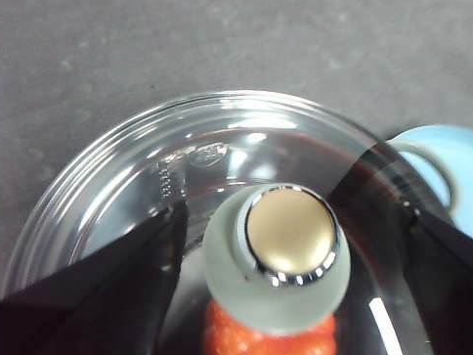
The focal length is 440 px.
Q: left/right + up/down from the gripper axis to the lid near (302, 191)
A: The sideways and vertical offset from the gripper's axis to the lid near (302, 191) is 0.5cm to the right and 2.9cm down.
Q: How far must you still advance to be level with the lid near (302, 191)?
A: Around 6.5cm to go.
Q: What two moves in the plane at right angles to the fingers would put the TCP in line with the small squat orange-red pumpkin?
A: The offset is 3.1cm to the left and 10.8cm down.
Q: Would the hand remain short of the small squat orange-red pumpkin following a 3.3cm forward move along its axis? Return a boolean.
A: true
